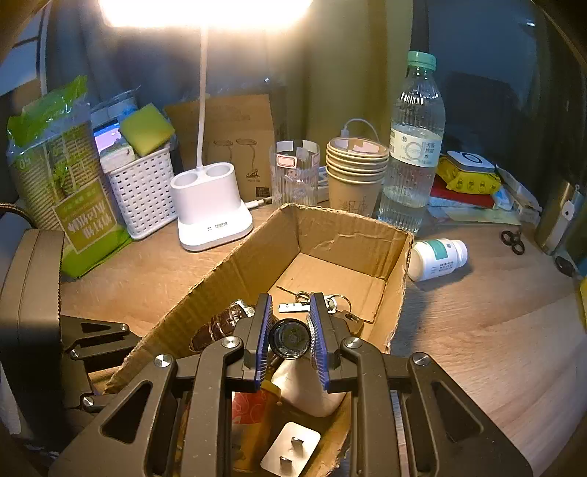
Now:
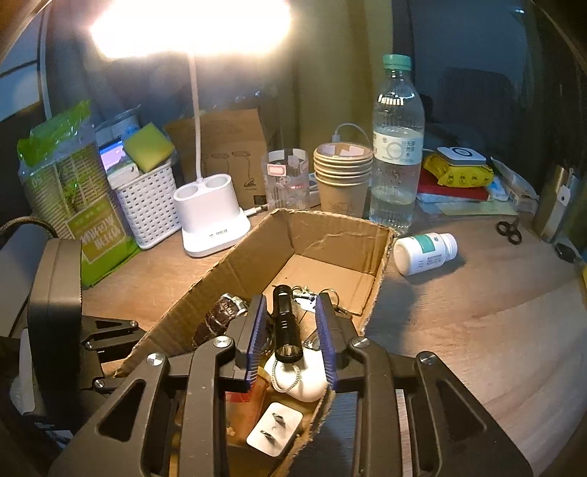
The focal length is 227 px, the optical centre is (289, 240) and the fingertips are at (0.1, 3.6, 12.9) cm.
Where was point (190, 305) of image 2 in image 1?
[190, 309]
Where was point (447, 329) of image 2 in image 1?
[456, 339]
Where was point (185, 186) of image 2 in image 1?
[184, 174]
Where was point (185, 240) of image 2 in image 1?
[180, 232]
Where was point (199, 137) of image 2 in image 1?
[203, 120]
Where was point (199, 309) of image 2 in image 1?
[200, 314]
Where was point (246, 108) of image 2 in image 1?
[255, 93]
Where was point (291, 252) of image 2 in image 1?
[297, 251]
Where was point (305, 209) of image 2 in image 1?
[316, 205]
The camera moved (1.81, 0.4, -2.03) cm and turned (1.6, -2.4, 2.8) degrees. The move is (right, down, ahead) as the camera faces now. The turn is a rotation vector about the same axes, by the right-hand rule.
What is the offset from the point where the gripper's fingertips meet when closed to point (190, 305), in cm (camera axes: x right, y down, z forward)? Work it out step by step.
In image 1: (190, 309)
Lens distortion: significant, but it mostly cancels in the depth
Without the rotation = (190, 309) rotated by (-1.6, 2.4, -2.8) degrees = (204, 319)
Disparity in x = 204 - 190 = 14 px
Pixels from centre = 204 - 289 = -85 px
Depth = (focal length * move right - pixels from centre * move ahead) / disparity = (227 * 1.81 - (-85) * (-2.03)) / 14 = (410.87 - 172.55) / 14 = 238.32 / 14 = 17.0 cm
Right of the camera ≈ -8.2 cm
Down from the camera ≈ 5.4 cm
From the fingertips = (right, down, depth) - fingertips = (-8.2, 5.4, 17.0) - (0.1, 3.6, 12.9) = (-8.3, 1.8, 4.1) cm
Would closing now pinch that exact spot? no
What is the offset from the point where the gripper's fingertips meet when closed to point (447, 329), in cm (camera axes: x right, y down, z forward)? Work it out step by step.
In image 1: (456, 339)
Lens distortion: too large to triangulate
Depth by eye ≈ 17.2 cm
Right of the camera ≈ 15.8 cm
Down from the camera ≈ 9.0 cm
From the fingertips = (right, down, depth) - fingertips = (15.8, 9.0, 17.2) - (0.1, 3.6, 12.9) = (15.7, 5.4, 4.3) cm
Would closing now pinch that exact spot? no
